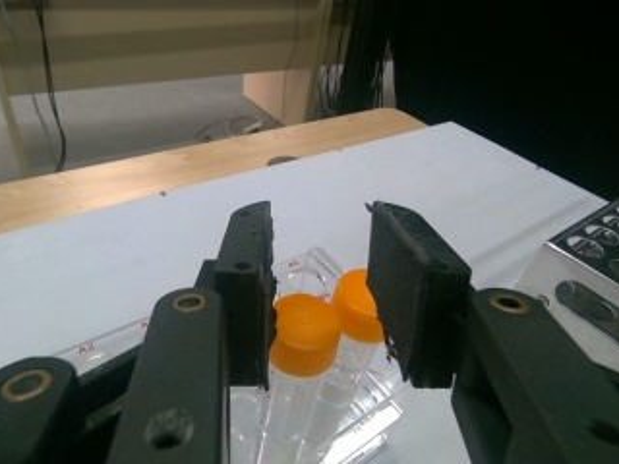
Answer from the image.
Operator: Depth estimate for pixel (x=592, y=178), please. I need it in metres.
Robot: 1.008 metres.
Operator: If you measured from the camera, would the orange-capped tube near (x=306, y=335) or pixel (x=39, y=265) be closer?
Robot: The orange-capped tube near (x=306, y=335).
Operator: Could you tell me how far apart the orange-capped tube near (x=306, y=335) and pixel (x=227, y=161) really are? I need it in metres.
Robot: 0.374 metres.
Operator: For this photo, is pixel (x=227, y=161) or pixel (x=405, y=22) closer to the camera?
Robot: Pixel (x=227, y=161).
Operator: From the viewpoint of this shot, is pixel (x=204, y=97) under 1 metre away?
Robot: No.
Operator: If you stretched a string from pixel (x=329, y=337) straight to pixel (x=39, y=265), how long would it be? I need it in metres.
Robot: 0.251 metres.
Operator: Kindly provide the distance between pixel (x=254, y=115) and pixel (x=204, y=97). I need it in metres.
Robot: 0.326 metres.
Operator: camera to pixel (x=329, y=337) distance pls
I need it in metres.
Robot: 0.097 metres.
